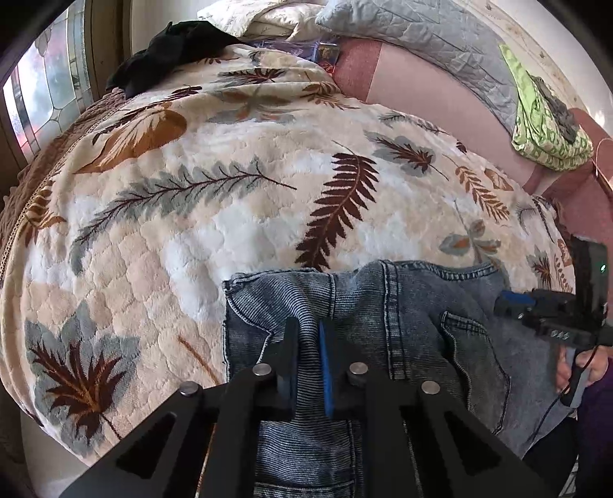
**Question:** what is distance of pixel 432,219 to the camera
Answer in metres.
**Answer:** 0.261 m

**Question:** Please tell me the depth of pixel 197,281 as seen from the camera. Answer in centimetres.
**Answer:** 15.6 cm

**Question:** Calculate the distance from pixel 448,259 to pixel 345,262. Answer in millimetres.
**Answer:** 135 mm

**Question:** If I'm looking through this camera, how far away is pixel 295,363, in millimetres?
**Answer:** 81 mm

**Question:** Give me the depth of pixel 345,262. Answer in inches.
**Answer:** 7.7 in

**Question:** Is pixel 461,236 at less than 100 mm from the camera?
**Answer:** no

